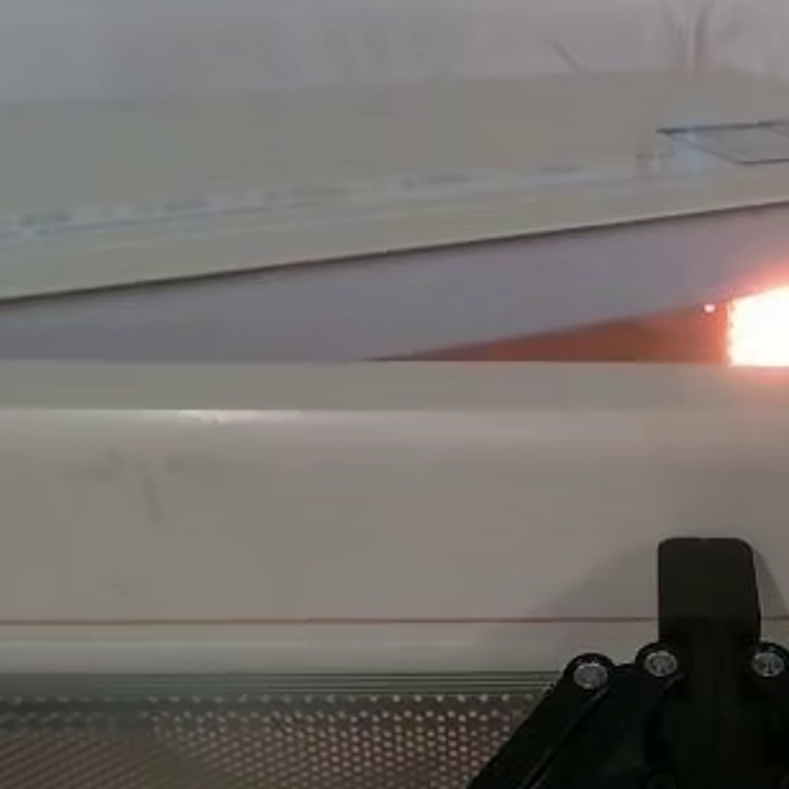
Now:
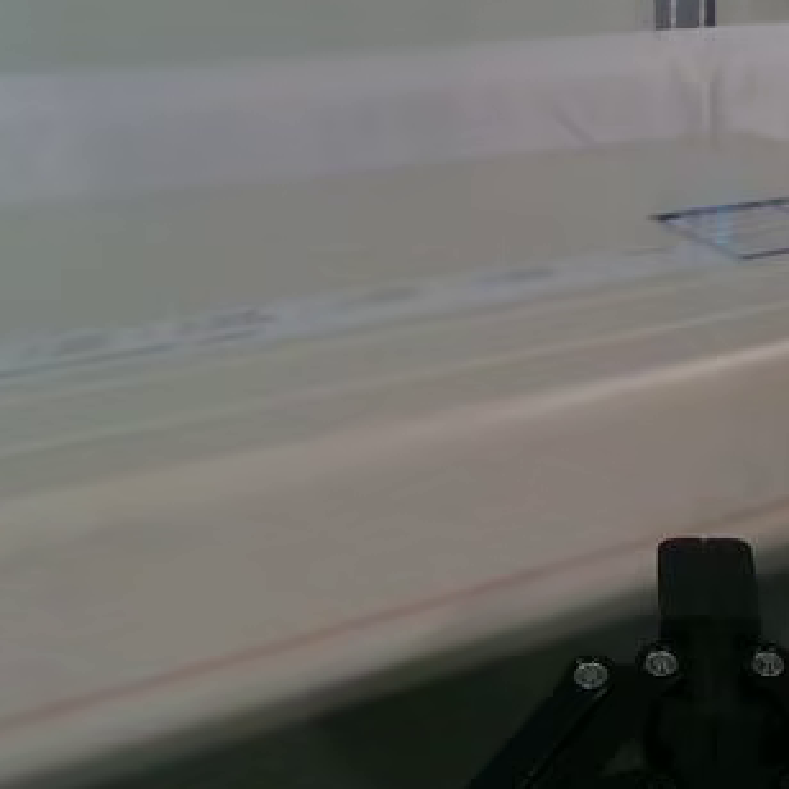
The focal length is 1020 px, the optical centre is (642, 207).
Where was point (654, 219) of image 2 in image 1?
[662, 132]
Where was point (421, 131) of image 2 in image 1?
[428, 52]
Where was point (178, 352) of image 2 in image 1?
[274, 213]
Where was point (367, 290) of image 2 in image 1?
[421, 175]
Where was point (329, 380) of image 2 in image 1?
[414, 235]
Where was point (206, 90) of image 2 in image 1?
[229, 2]
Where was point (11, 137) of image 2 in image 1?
[46, 36]
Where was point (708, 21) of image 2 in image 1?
out of view
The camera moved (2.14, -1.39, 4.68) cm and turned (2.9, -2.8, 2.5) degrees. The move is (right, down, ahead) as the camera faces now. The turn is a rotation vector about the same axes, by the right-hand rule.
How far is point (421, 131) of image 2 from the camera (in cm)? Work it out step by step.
Same point in image 1: (428, 52)
Lens distortion: small
Corrected for the turn = (428, 52) rotated by (-2.9, 2.8, -2.5) degrees = (475, 114)
Parallax in x = 475 − 421 = 54 px
Pixels from centre = 475 − 642 = -167 px
Depth = (focal length × move right − pixels from centre × move ahead) ÷ parallax = (1020 × 2.14 − (-167) × 4.68) ÷ 54 = (2182.8 − (-781.56)) ÷ 54 = 2964.36 ÷ 54 = 54.9 cm
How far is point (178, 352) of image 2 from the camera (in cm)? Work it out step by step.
Same point in image 1: (274, 213)
Lens distortion: small
Corrected for the turn = (274, 213) rotated by (-2.9, 2.8, -2.5) degrees = (330, 279)
Parallax in x = 330 − 178 = 152 px
Pixels from centre = 330 − 642 = -312 px
Depth = (focal length × move right − pixels from centre × move ahead) ÷ parallax = (1020 × 2.14 − (-312) × 4.68) ÷ 152 = (2182.8 − (-1460.16)) ÷ 152 = 3642.96 ÷ 152 = 24.0 cm
